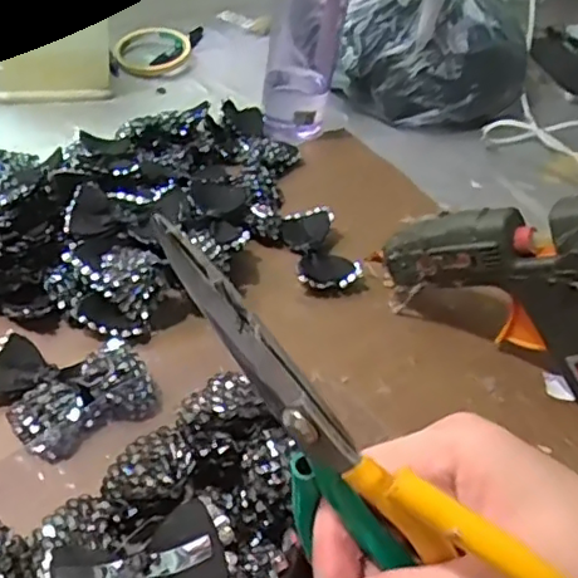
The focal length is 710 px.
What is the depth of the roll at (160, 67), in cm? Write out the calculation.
Opposite edges: (112, 57), (191, 47)
True span ≈ 9.5 cm
Span in the image = √((191 - 112)² + (57 - 47)²) = 80 px
Distance from the camera = focal length × true span / span in the image = 710 × 9.5 / 80 = 84.3 cm
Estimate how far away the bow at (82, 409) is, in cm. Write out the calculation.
Opposite edges: (19, 440), (147, 367)
True span ≈ 9.5 cm
Span in the image = √((147 - 19)² + (440 - 367)²) = 147 px
Distance from the camera = focal length × true span / span in the image = 710 × 9.5 / 147 = 45.9 cm
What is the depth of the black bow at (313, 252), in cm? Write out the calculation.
Opposite edges: (297, 212), (339, 290)
True span ≈ 7.5 cm
Span in the image = √((339 - 297)² + (290 - 212)²) = 89 px
Distance from the camera = focal length × true span / span in the image = 710 × 7.5 / 89 = 59.8 cm
